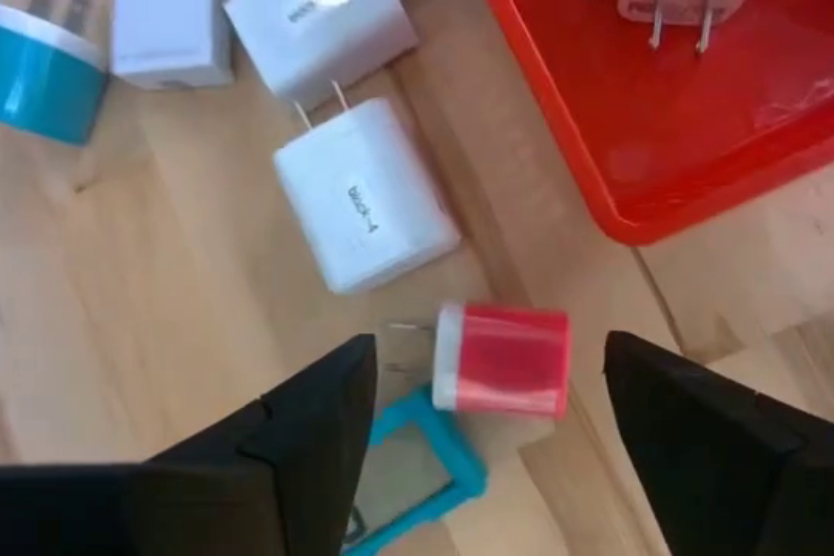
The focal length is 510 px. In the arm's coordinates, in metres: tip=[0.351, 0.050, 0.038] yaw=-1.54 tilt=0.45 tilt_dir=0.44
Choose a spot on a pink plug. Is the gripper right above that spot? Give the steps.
Pink plug: at (501, 360)
Where the gripper would land: (511, 348)
Offset right in the picture: about -0.003 m
Offset up in the picture: about -0.004 m
Picture right, in the arm's axes = (cos(yaw), sin(yaw)) = (cos(-1.54), sin(-1.54)) = (0.031, -1.000)
Picture up, in the arm's axes = (-sin(yaw), cos(yaw)) = (1.000, 0.031)
Move = offset right * picture right + offset up * picture up = -0.003 * (0.031, -1.000) + (-0.004) * (1.000, 0.031) = (-0.004, 0.003) m
Target = tip + move = (0.351, 0.050) + (-0.004, 0.003) = (0.347, 0.053) m
Distance to move = sqrt((-0.004)^2 + 0.003^2) = 0.005 m
Lined up (within 0.02 m)? 0.005 < 0.02, so yes
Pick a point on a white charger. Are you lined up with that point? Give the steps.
White charger: at (366, 215)
Where the gripper would land: (511, 348)
Offset right in the picture: about -0.039 m
Offset up in the picture: about 0.035 m
Picture right, in the arm's axes = (cos(yaw), sin(yaw)) = (cos(-1.54), sin(-1.54)) = (0.031, -1.000)
Picture up, in the arm's axes = (-sin(yaw), cos(yaw)) = (1.000, 0.031)
Move = offset right * picture right + offset up * picture up = -0.039 * (0.031, -1.000) + 0.035 * (1.000, 0.031) = (0.034, 0.040) m
Target = tip + move = (0.351, 0.050) + (0.034, 0.040) = (0.385, 0.090) m
Distance to move = sqrt(0.034^2 + 0.040^2) = 0.052 m
Lined up (within 0.02 m)? 0.052 >= 0.02, so no
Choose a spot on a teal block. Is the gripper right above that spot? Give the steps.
Teal block: at (408, 479)
Where the gripper would land: (511, 348)
Offset right in the picture: about -0.032 m
Offset up in the picture: about -0.041 m
Picture right, in the arm's axes = (cos(yaw), sin(yaw)) = (cos(-1.54), sin(-1.54)) = (0.031, -1.000)
Picture up, in the arm's axes = (-sin(yaw), cos(yaw)) = (1.000, 0.031)
Move = offset right * picture right + offset up * picture up = -0.032 * (0.031, -1.000) + (-0.041) * (1.000, 0.031) = (-0.042, 0.031) m
Target = tip + move = (0.351, 0.050) + (-0.042, 0.031) = (0.309, 0.081) m
Distance to move = sqrt((-0.042)^2 + 0.031^2) = 0.052 m
Lined up (within 0.02 m)? 0.052 >= 0.02, so no
